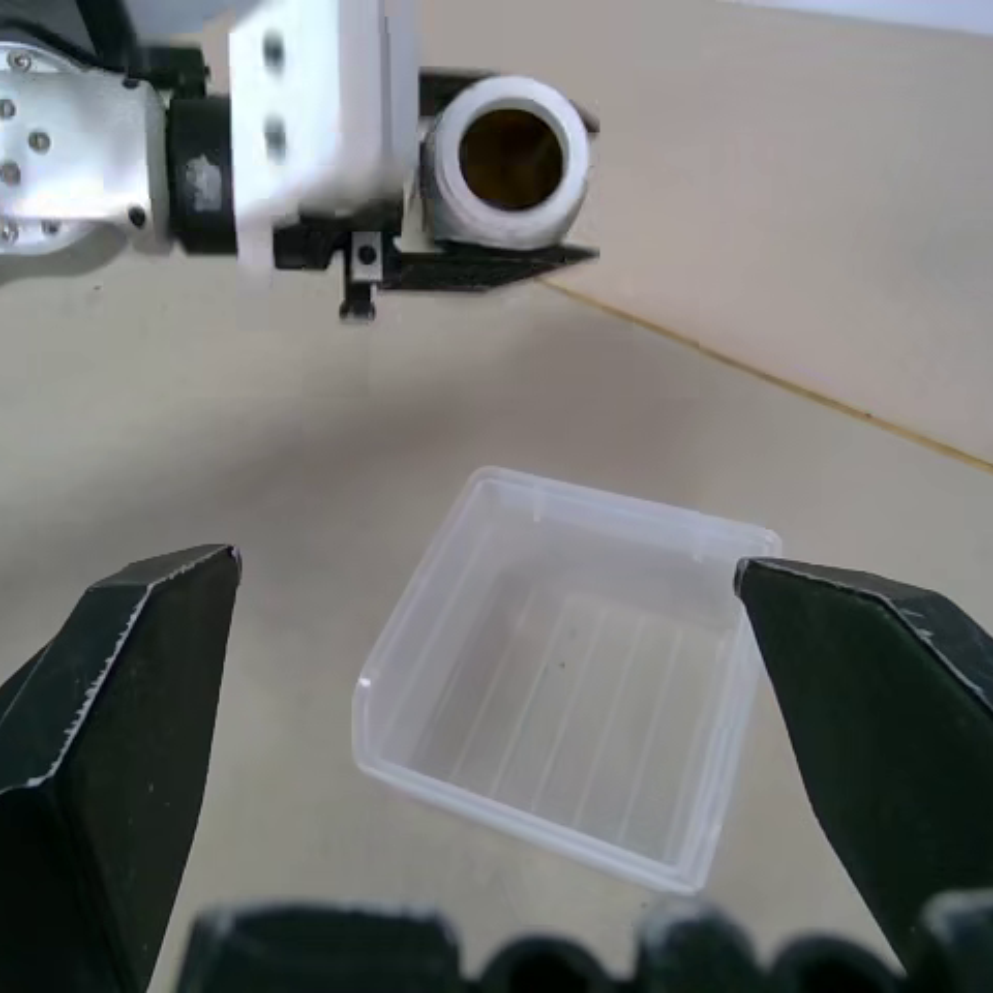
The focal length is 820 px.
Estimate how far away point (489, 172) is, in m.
0.228
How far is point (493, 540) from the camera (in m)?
0.306
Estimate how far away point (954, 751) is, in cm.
6.6
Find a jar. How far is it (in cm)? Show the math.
Pixel: (507, 147)
Edge pixels: (505, 77), (505, 249)
Size in pixels = 249 - 77 = 172 px
True size ≈ 4.3 cm
Distance from the camera = focal length × true size / size in pixels = 820 × 4.3 / 172 = 20.5 cm
